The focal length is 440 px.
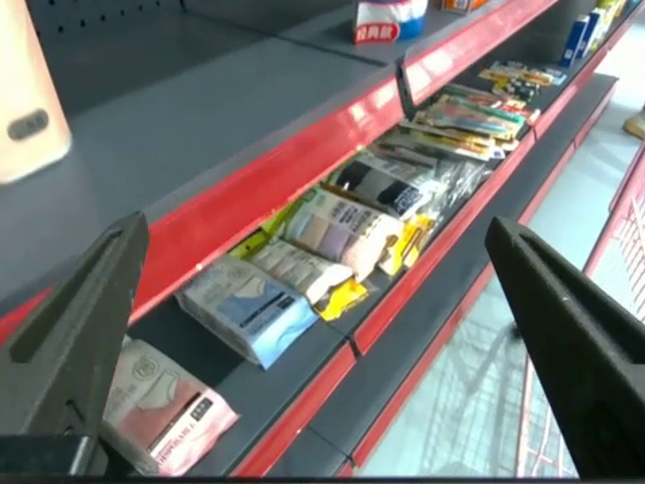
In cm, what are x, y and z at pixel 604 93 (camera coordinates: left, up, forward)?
(-132.7, 70.2, 220.5)

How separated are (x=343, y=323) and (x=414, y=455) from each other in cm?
54.7

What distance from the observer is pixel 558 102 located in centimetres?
133.4

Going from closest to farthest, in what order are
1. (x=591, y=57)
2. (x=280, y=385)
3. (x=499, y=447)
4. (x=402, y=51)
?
1. (x=402, y=51)
2. (x=280, y=385)
3. (x=499, y=447)
4. (x=591, y=57)

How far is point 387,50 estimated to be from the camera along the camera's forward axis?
1.428ft

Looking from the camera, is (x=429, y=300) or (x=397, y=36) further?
(x=429, y=300)

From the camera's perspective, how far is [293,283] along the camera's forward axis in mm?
713

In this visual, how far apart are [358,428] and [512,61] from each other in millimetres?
1265

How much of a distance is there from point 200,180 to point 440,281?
109.8 cm

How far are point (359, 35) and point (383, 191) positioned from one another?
393 millimetres

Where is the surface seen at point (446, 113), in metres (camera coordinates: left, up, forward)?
(-0.323, 0.335, 1.191)

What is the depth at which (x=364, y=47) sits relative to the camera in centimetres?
43.8

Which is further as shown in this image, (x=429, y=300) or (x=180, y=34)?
(x=429, y=300)

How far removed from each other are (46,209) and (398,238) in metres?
0.615

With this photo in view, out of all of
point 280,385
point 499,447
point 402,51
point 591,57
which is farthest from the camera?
point 591,57

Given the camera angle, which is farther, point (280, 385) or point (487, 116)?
point (487, 116)

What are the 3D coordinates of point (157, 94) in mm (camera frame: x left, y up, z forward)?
(137, 122, 359)

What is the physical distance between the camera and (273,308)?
2.189 feet

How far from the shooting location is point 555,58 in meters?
1.545

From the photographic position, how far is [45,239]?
22.4cm

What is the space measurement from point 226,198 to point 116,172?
0.236 feet

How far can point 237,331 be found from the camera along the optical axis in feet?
2.068

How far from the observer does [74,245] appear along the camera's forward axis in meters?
0.220
